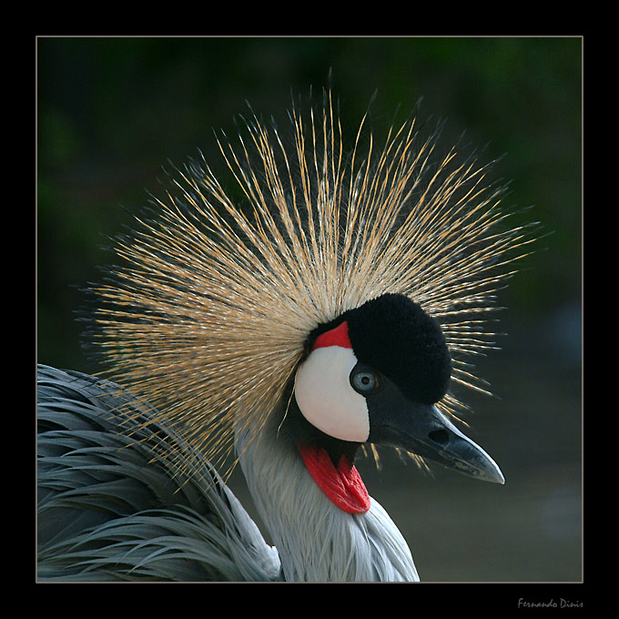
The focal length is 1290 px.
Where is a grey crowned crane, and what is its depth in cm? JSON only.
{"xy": [274, 361], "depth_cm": 63.5}
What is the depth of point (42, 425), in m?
0.68
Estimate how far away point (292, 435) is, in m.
0.66
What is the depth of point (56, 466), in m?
0.67
